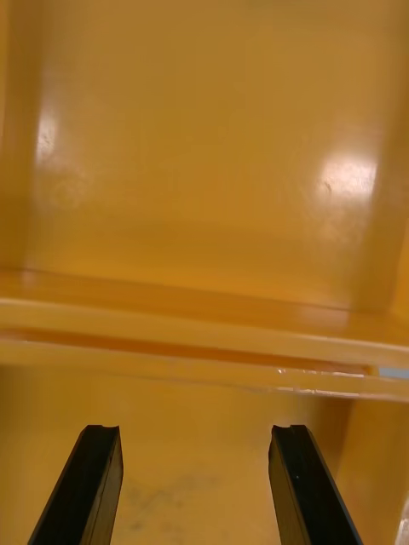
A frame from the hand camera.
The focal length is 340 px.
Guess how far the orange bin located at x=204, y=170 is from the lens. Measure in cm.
23.9cm

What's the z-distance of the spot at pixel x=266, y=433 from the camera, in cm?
27.4cm

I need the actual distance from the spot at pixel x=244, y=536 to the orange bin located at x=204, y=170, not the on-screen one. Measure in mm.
306mm

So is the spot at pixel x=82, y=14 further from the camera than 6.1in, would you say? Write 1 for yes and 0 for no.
1

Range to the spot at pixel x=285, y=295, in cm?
25.8cm

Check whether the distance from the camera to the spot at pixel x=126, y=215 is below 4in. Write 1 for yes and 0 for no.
0

